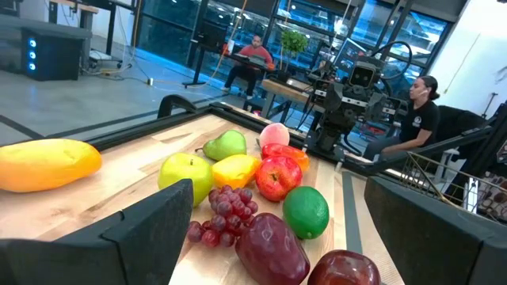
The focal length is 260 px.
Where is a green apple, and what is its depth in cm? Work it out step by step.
Location: (184, 165)
Edge pixels: (162, 164), (210, 189)
Span in pixels = √((210 - 162)² + (189 - 164)²) = 54 px
Physical span ≈ 7.4 cm
Distance = focal length · physical span / span in pixels = 260 · 7.4 / 54 = 35.6 cm
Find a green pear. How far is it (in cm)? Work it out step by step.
Location: (227, 146)
Edge pixels: (203, 150), (245, 140)
Span in pixels = √((245 - 203)² + (150 - 140)²) = 43 px
Physical span ≈ 8.8 cm
Distance = focal length · physical span / span in pixels = 260 · 8.8 / 43 = 53.2 cm
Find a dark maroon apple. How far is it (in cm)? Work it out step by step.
Location: (344, 267)
Edge pixels: (314, 267), (376, 267)
Span in pixels = 376 - 314 = 62 px
Physical span ≈ 6.2 cm
Distance = focal length · physical span / span in pixels = 260 · 6.2 / 62 = 26.0 cm
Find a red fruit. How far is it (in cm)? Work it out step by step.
Location: (279, 174)
Edge pixels: (260, 191), (294, 160)
Span in pixels = √((294 - 260)² + (191 - 160)²) = 46 px
Physical span ≈ 8.1 cm
Distance = focal length · physical span / span in pixels = 260 · 8.1 / 46 = 45.8 cm
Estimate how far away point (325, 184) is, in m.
0.587
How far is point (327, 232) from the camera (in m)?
0.419
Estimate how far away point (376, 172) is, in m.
0.713
